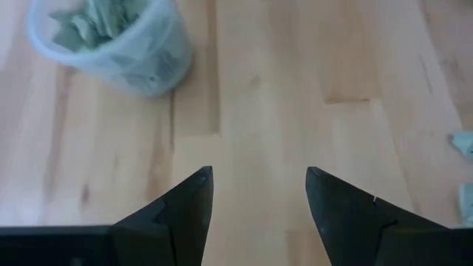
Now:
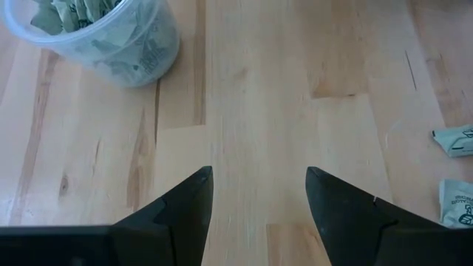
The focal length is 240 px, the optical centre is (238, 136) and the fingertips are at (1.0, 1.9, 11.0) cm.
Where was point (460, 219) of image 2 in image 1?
out of view
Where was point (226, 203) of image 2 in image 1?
[242, 209]
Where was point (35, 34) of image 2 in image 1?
[58, 51]
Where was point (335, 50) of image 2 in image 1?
[348, 56]
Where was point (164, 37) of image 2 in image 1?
[177, 48]
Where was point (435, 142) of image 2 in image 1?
[453, 145]
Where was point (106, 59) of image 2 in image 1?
[124, 72]
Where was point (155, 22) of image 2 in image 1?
[170, 35]
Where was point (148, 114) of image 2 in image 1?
[164, 123]
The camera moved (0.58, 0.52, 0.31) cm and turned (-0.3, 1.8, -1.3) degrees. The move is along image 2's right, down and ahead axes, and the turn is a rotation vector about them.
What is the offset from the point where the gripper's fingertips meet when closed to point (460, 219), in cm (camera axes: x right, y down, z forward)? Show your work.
Match in image 1: out of view, so can't triangulate
Depth ~ 14.7 cm
Right of the camera = (x - centre x) * depth / focal length = (460 - 238) * 14.7 / 240 = 13.6 cm
Down from the camera = (y - centre y) * depth / focal length = (219 - 136) * 14.7 / 240 = 5.1 cm
Offset = (right, down, depth) - fingertips = (13.6, 5.1, 14.7) - (1.0, 1.9, 11.0) = (12.6, 3.2, 3.7) cm
Between the fingers? no
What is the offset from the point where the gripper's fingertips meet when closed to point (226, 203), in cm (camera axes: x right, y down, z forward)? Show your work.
Match in image 1: (242, 209)
Lens distortion: small
Without the rotation = (242, 209) rotated by (0.3, -1.8, 1.3) degrees = (233, 208)
Disparity in x = 233 - 226 = 7 px, too small to triangulate
Depth ~ 17.9 cm
Right of the camera = (x - centre x) * depth / focal length = (226 - 238) * 17.9 / 240 = -0.9 cm
Down from the camera = (y - centre y) * depth / focal length = (203 - 136) * 17.9 / 240 = 5.0 cm
Offset = (right, down, depth) - fingertips = (-0.9, 5.0, 17.9) - (1.0, 1.9, 11.0) = (-1.9, 3.1, 6.9) cm
Between the fingers? no
